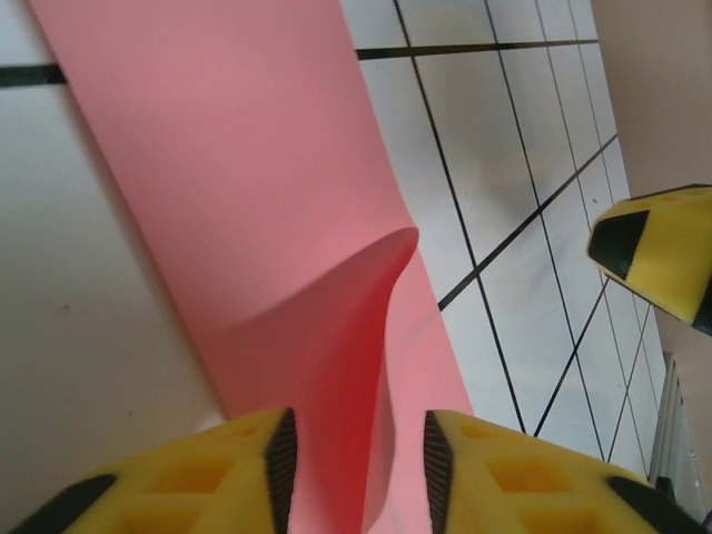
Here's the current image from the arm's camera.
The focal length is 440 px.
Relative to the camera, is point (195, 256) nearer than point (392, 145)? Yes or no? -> yes
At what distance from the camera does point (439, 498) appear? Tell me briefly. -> It's 8.8 cm away.
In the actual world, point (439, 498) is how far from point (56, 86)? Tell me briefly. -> It's about 11.1 cm.
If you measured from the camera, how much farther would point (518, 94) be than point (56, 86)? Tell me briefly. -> By about 18.5 cm.
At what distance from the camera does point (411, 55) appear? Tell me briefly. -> 18.2 cm or so.
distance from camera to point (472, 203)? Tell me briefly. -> It's about 20.8 cm away.
